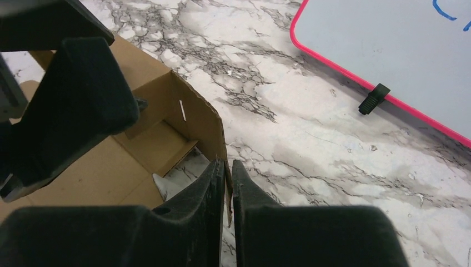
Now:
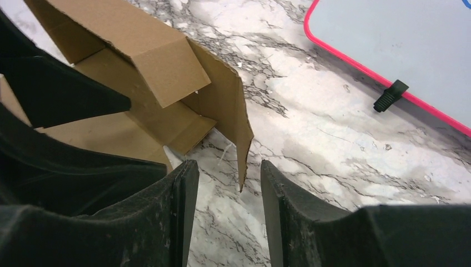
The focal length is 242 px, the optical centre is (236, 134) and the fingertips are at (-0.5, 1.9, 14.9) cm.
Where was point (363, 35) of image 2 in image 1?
[346, 42]
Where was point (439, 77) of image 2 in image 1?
[417, 80]
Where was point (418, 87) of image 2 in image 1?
[399, 89]
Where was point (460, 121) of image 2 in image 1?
[438, 121]
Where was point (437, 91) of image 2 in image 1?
[417, 93]
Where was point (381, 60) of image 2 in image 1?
[364, 65]
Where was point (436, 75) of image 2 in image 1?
[415, 79]
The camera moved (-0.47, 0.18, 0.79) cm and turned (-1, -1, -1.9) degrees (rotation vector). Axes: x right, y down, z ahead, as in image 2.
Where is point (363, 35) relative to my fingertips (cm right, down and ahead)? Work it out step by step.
Same point in image 1: (346, 42)
Lens distortion: small
Corrected for the turn = (346, 42) rotated by (1, 1, 1.9) degrees = (355, 40)
Shift in x = 355 - 363 = -8 px, too small to triangulate
Estimated depth ≈ 25.1 cm
Right of the camera ≈ 13.3 cm
Down from the camera ≈ -10.4 cm
From the fingertips = (right, down, depth) - fingertips = (13.3, -10.4, 25.1) - (-0.5, 1.9, 14.9) = (13.8, -12.3, 10.2) cm
Between the fingers? no
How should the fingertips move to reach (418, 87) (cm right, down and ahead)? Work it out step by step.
Same point in image 1: (399, 89)
Lens distortion: small
Corrected for the turn = (399, 89) rotated by (1, 1, 1.9) degrees = (407, 90)
Shift in x = 407 - 418 = -11 px
Pixels from centre = 407 - 236 = 171 px
Depth = (focal length * move right - pixels from centre * move ahead) / shift = (242 * (-0.47) - 171 * 0.79) / (-11) = (-113.74 - 135.09) / (-11) = -248.83 / (-11) = 22.6 cm
Right of the camera ≈ 17.2 cm
Down from the camera ≈ -4.5 cm
From the fingertips = (right, down, depth) - fingertips = (17.2, -4.5, 22.6) - (-0.5, 1.9, 14.9) = (17.7, -6.4, 7.7) cm
Between the fingers? no
